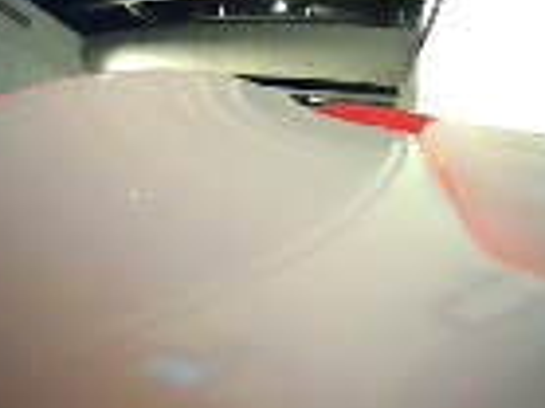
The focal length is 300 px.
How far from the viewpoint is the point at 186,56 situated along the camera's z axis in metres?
2.734

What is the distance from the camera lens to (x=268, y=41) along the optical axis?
99.19 inches

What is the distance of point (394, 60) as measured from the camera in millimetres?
2356

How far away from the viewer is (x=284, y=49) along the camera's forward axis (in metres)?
2.516

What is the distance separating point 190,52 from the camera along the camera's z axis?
2.713 m

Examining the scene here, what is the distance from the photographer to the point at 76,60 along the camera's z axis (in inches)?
121.78

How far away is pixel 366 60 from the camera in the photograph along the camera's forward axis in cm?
240.9
